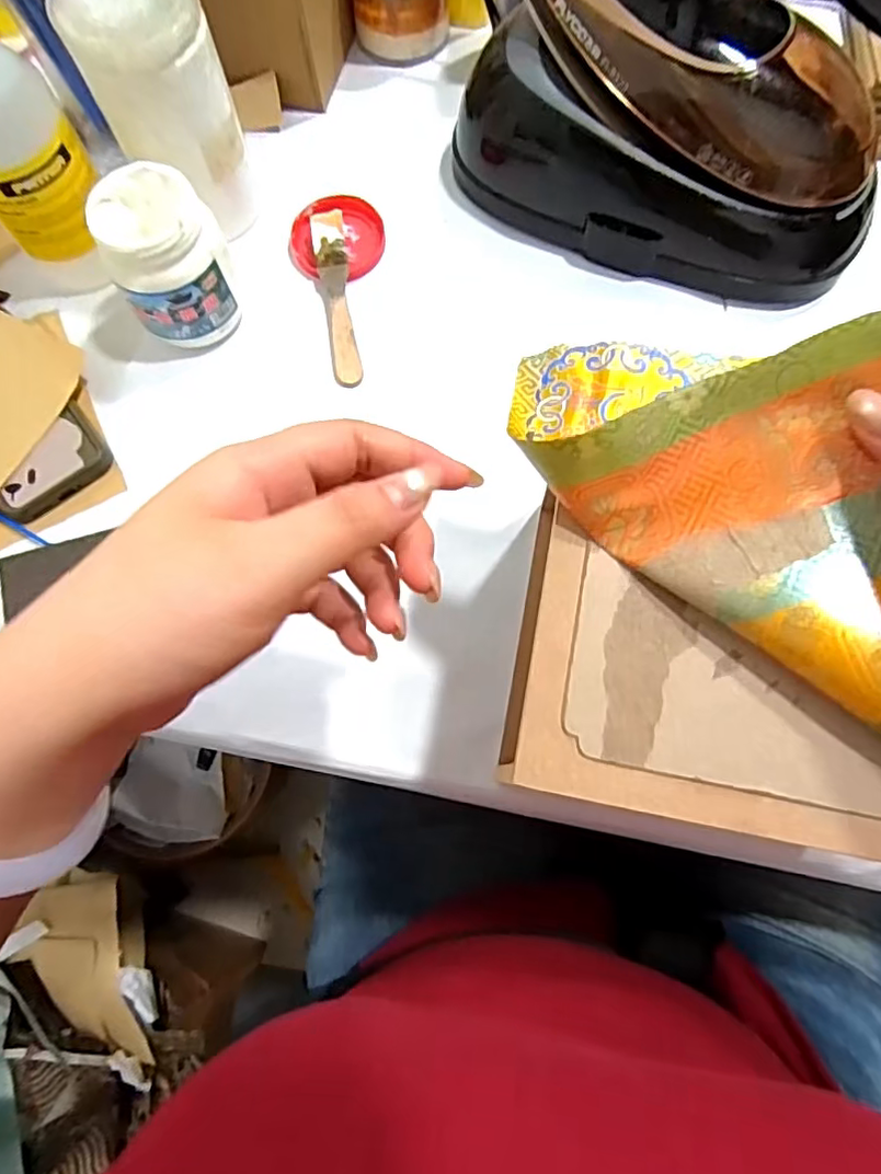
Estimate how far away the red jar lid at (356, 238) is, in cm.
48.8
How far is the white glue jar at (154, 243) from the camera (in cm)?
43.4
